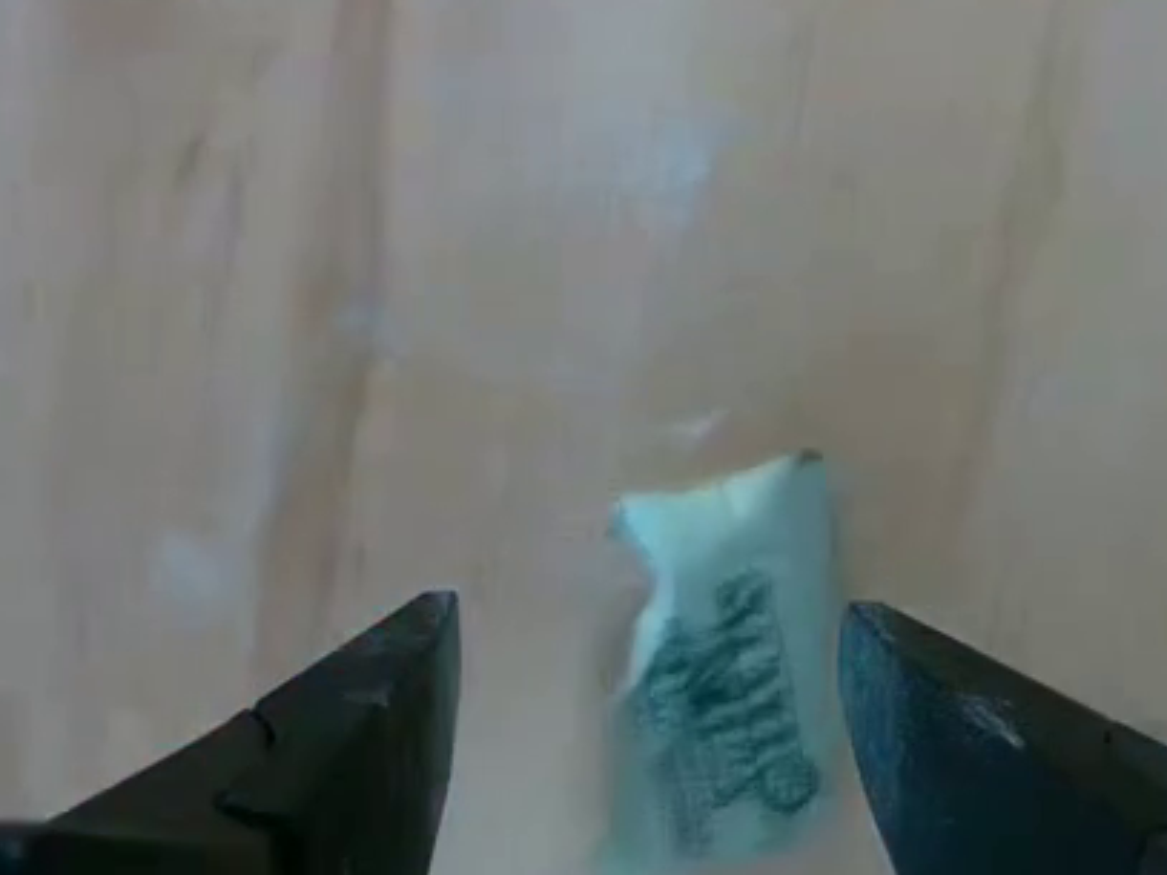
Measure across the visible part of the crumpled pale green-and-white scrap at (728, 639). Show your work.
True size ≈ 5.4 cm
Opposite edges: (717, 866), (737, 471)
Size in the image = √((737 - 717)² + (866 - 471)²) = 396 px
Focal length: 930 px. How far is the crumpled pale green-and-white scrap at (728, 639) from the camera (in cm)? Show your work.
Depth = focal length · true size / size in the image = 930 · 5.4 / 396 = 12.7 cm
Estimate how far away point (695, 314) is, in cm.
11.7
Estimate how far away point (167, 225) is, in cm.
11.5
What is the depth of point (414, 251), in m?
0.116
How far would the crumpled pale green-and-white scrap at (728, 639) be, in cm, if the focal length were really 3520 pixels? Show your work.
Depth = focal length · true size / size in the image = 3520 · 5.4 / 396 = 48.0 cm
